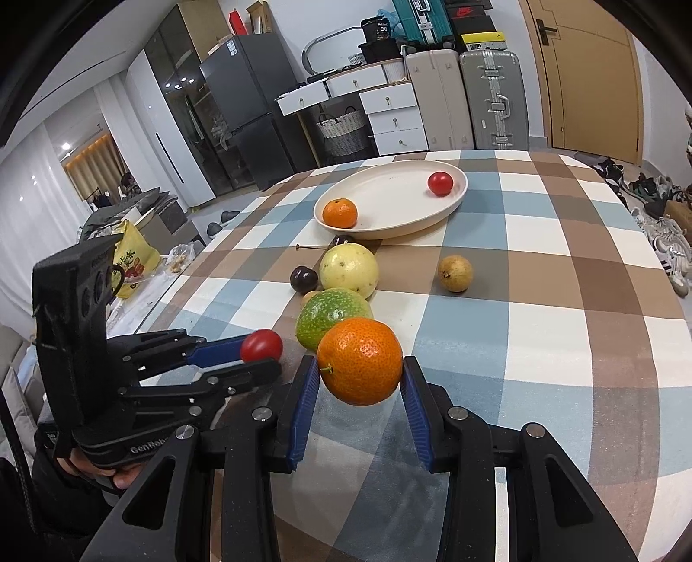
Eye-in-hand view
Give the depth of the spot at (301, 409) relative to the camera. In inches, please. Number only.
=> 3.4
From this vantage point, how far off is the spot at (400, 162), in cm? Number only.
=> 43.2
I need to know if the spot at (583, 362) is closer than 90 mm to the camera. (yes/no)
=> No
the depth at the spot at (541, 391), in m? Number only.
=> 0.149
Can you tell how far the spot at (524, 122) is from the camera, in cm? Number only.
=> 121.8
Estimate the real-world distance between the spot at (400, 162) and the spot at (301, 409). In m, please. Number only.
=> 0.459
